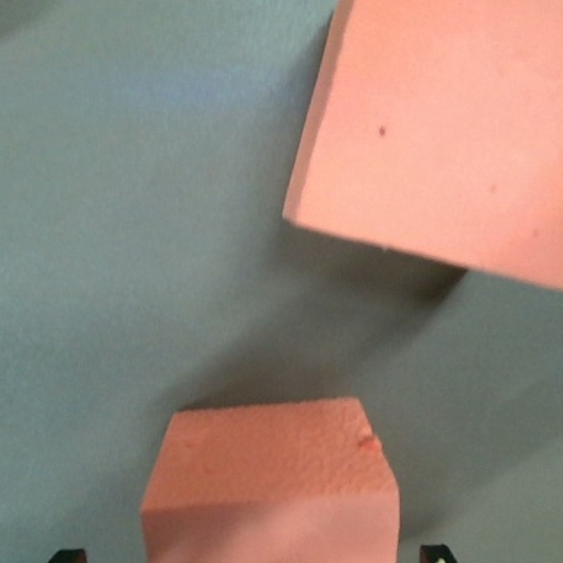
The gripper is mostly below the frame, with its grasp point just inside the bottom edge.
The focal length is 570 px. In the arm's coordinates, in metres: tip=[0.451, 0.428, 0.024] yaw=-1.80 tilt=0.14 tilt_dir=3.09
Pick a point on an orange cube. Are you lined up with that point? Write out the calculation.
Orange cube: pixel (266, 546)
Spot straight below the gripper: (255, 554)
Error right in the image: about 0.005 m
Error up in the image: about 0.023 m
Image right, in the arm's axes = (cos(yaw), sin(yaw)) = (cos(-1.80), sin(-1.80)) = (-0.227, -0.974)
Image up, in the arm's axes = (-sin(yaw), cos(yaw)) = (0.974, -0.227)
Move = error right * image right + error up * image up = 0.005 * (-0.227, -0.974) + 0.023 * (0.974, -0.227) = (0.021, -0.010) m
New position = tip + move = (0.451, 0.428) + (0.021, -0.010) = (0.472, 0.418) m
Length of the move = sqrt(0.021^2 + (-0.010)^2) = 0.023 m
Lined up (within 0.02 m)? 0.023 >= 0.02, so no
